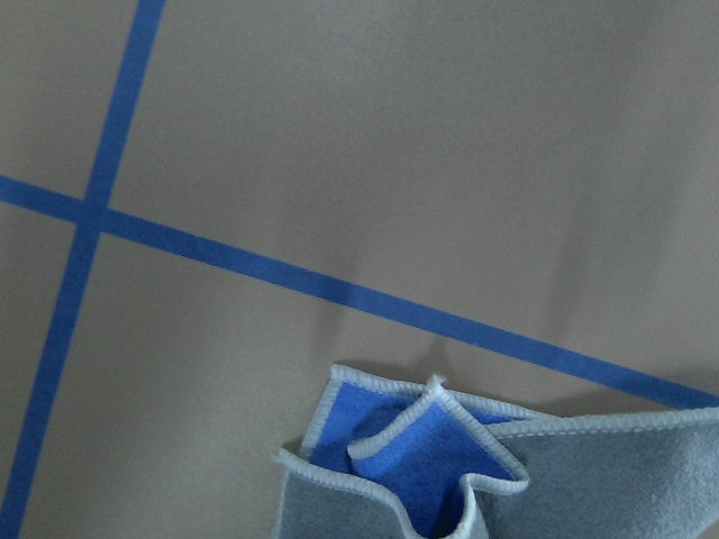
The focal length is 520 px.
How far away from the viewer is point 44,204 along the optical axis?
0.686ft

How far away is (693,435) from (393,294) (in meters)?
0.135

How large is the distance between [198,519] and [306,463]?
59mm

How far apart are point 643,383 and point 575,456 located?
0.145 feet

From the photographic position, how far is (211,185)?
210 millimetres

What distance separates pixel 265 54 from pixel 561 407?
0.191 meters

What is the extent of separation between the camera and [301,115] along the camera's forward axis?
0.681ft

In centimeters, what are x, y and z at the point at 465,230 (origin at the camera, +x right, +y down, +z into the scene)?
(4.3, -1.5, 21.4)

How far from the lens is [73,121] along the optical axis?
8.10 inches

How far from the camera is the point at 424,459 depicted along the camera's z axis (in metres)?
0.211

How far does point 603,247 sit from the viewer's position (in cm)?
21.7

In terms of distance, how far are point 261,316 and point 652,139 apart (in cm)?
17.6

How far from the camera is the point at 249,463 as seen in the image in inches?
8.81

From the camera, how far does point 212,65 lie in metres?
0.205

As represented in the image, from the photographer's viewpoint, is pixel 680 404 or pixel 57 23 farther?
pixel 680 404

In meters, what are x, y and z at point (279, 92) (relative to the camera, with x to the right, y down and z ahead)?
(-0.032, -0.070, 0.206)

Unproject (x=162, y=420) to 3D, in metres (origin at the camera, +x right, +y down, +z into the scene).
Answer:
(-0.084, 0.065, 0.221)

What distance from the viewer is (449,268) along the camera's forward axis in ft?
0.709

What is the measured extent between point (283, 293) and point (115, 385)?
8.1cm

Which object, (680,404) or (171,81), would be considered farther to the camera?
(680,404)
